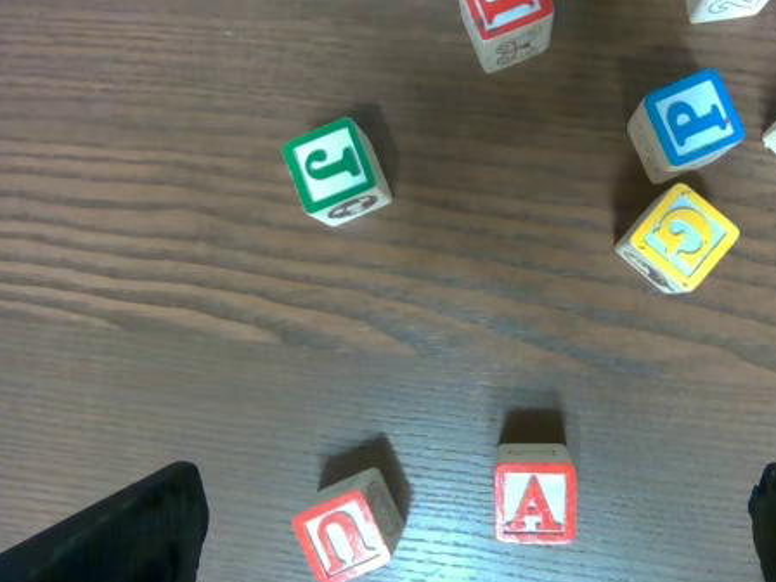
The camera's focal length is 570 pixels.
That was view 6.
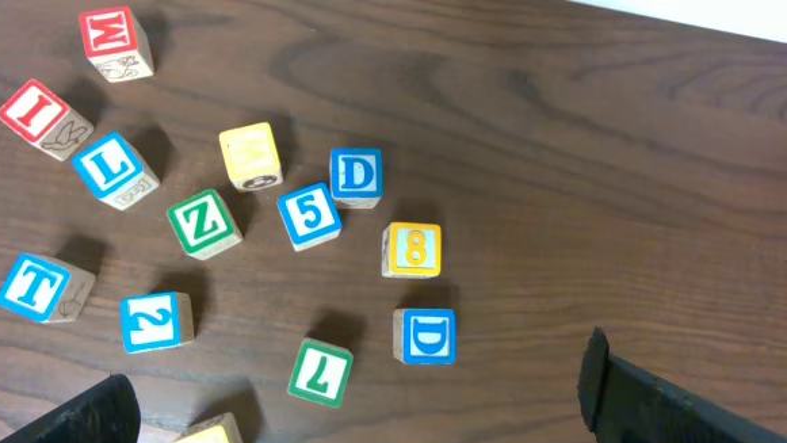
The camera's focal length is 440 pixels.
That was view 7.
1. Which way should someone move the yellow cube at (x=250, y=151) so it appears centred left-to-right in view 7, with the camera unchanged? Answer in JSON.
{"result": "right"}
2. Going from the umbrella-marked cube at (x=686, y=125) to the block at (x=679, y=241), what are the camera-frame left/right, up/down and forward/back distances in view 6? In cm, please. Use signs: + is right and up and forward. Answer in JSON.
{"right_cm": 0, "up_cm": -4, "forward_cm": 0}
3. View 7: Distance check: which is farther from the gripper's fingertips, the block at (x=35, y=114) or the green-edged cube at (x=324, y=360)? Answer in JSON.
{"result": "block"}
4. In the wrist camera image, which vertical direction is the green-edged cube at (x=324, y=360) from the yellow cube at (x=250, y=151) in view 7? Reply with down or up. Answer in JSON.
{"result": "down"}
